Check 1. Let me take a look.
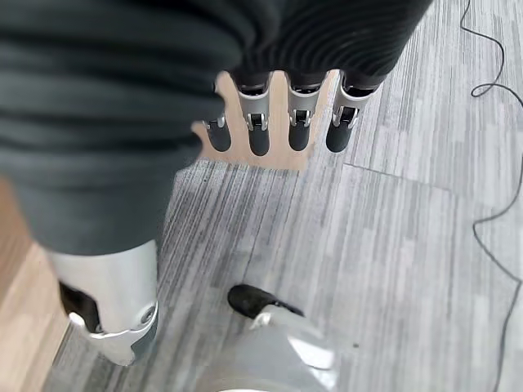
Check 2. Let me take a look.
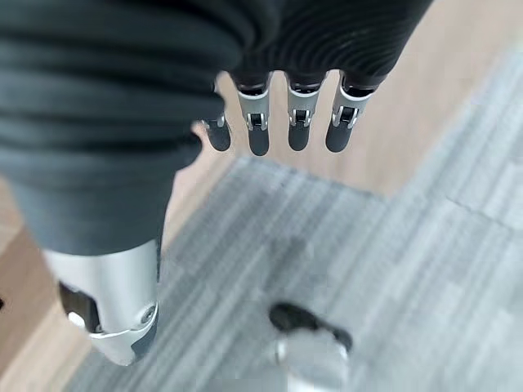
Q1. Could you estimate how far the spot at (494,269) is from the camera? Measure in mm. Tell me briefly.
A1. Close to 545mm.

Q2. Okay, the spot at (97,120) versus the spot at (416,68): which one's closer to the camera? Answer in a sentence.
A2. It looks like the spot at (97,120) is nearer.

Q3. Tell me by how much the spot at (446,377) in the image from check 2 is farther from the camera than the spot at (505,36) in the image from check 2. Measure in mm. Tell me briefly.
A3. About 294mm further away.

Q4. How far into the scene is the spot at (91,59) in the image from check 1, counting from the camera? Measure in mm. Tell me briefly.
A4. Roughly 39mm.

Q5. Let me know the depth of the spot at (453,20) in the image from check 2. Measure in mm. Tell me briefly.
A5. Close to 219mm.

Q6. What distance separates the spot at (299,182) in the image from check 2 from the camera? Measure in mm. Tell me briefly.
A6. Somewhere near 668mm.

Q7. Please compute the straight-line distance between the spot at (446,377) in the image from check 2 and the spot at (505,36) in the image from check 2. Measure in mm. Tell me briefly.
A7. 593mm or so.

